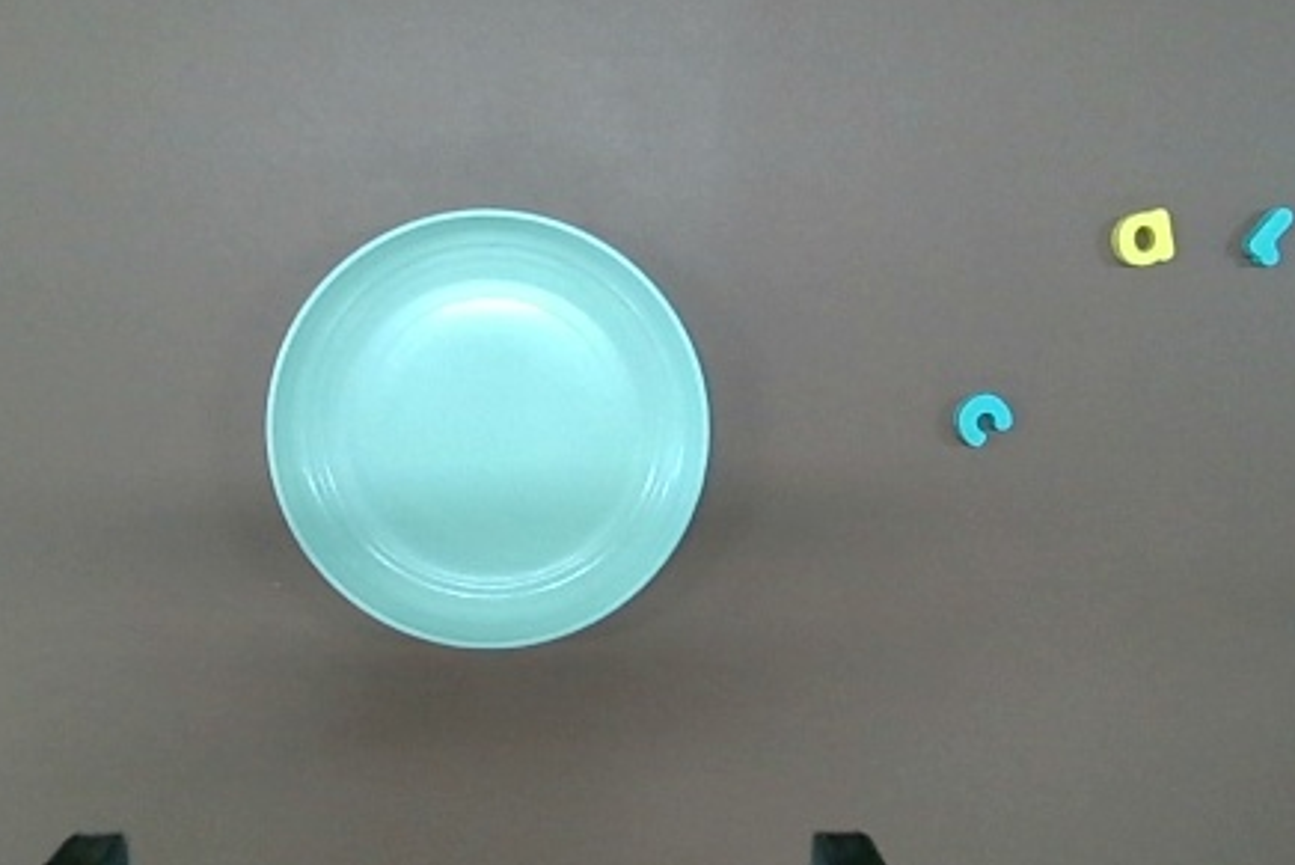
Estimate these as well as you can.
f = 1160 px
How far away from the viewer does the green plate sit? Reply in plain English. The camera is 53.5 cm from the green plate.
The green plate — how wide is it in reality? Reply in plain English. Maybe 19.8 cm.
